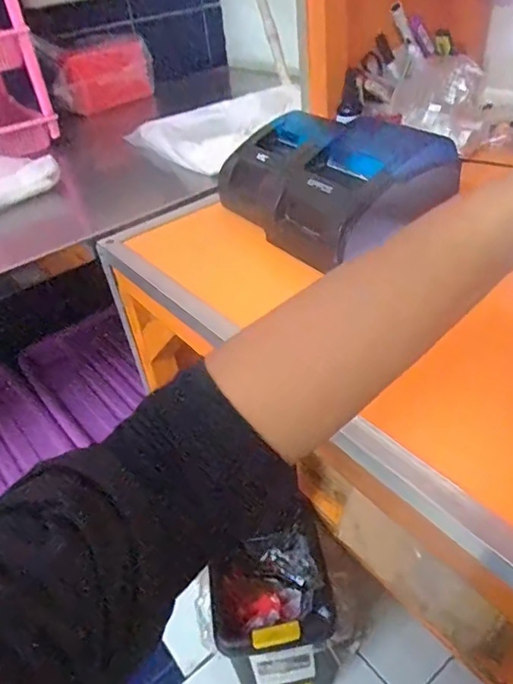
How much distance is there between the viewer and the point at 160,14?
1.351m

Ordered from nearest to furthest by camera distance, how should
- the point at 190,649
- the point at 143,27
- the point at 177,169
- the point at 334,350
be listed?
the point at 334,350, the point at 177,169, the point at 190,649, the point at 143,27

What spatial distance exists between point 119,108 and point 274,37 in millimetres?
419

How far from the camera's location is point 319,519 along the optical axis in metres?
0.960

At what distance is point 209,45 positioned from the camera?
1478 millimetres

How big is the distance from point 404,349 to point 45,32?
3.987ft

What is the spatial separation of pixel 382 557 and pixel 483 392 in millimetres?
460

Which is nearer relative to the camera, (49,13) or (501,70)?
(501,70)

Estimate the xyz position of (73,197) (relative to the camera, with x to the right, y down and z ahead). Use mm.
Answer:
(-378, -299, 1090)

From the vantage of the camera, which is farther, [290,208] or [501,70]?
[501,70]

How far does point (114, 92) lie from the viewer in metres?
1.274

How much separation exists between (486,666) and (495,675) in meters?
0.015

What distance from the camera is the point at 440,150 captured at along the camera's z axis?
0.537 m

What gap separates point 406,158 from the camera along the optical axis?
530 millimetres

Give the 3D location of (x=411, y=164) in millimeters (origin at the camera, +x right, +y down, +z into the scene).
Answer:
(153, -174, 518)

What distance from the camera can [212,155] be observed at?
0.813 meters

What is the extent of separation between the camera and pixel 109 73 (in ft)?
4.093

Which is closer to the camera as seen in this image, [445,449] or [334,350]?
[334,350]

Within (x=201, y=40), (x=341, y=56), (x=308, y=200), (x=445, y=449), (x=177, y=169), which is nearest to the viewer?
(x=445, y=449)

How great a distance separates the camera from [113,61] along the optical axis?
1.252 meters

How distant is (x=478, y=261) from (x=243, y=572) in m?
0.830

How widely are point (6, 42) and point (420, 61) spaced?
33.82 inches

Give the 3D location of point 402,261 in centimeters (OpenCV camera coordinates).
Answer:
(7.1, -3.9, 25.7)
